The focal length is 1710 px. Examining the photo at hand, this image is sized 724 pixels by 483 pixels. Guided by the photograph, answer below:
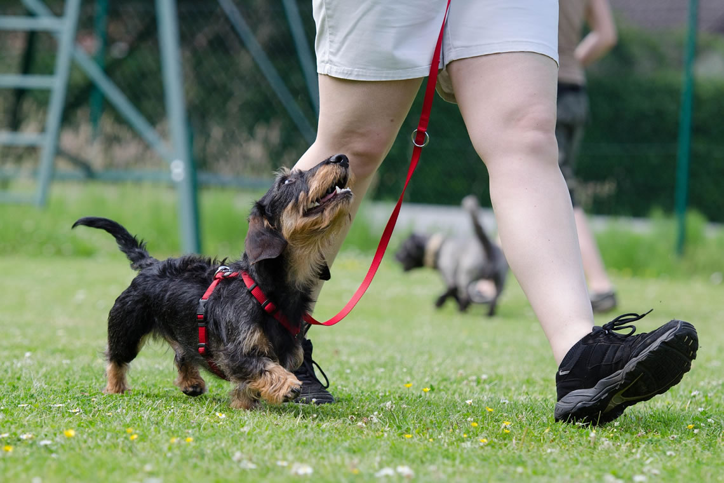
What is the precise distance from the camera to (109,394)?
6.81 m

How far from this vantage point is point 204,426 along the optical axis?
5660mm

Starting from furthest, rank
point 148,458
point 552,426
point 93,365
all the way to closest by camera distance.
point 93,365
point 552,426
point 148,458

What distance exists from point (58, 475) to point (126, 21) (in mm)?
24899

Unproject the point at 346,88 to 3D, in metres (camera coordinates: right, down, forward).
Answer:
(-0.06, -0.58, 6.54)

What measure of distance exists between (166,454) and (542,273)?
70.6 inches

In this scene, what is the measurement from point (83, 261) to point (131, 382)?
41.6 ft

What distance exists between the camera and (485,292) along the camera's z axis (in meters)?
14.5

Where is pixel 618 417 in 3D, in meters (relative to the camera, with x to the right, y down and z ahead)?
(0.91, 0.62, 6.05)

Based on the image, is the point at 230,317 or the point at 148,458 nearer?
the point at 148,458

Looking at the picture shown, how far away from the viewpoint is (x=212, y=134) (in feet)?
91.0

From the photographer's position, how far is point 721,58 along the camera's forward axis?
34.7 meters

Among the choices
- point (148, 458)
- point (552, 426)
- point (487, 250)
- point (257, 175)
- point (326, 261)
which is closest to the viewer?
point (148, 458)

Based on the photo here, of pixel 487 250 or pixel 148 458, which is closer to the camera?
pixel 148 458

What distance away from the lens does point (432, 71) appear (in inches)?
252

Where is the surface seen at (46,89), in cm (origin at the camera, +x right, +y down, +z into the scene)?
(-567, -272, 3077)

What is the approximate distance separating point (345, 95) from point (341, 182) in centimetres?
34

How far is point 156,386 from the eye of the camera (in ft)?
25.2

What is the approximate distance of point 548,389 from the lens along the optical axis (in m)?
7.80

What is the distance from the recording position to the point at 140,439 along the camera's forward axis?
17.0ft

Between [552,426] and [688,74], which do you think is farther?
[688,74]

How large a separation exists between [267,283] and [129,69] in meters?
22.1

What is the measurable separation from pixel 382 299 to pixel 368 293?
24.5 inches
